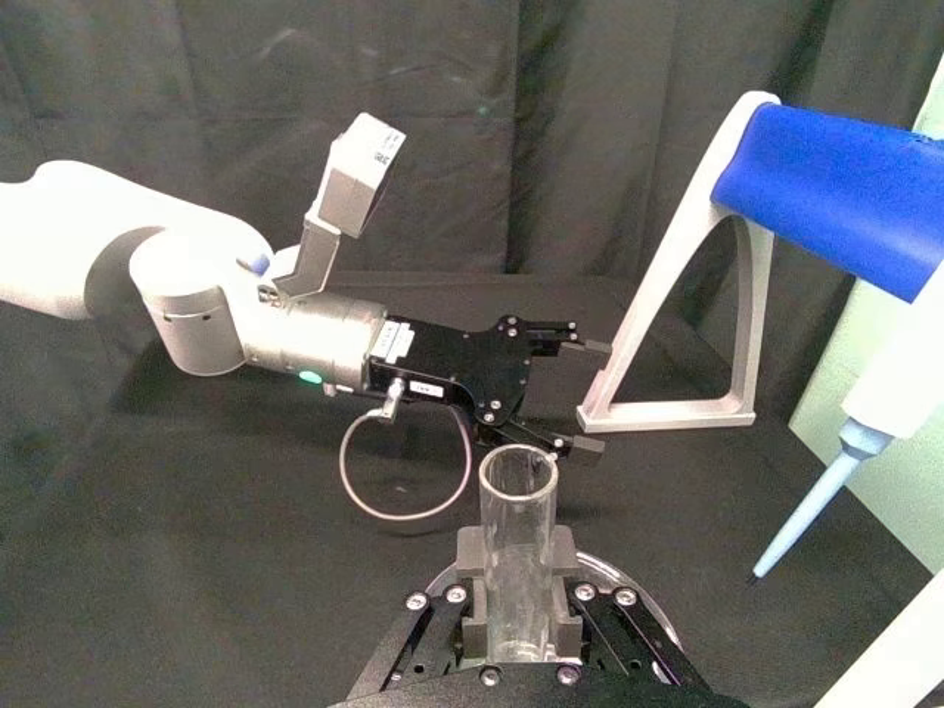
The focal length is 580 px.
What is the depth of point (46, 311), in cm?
37.3
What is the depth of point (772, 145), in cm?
37.2
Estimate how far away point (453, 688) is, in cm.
9.7
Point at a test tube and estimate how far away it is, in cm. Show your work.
Location: (516, 472)
Endpoints: (486, 553), (550, 553)
Apparent size = 550 - 486 = 64 px
Physical size ≈ 1.5 cm
Depth = focal length * physical size / apparent size = 580 * 1.5 / 64 = 13.6 cm
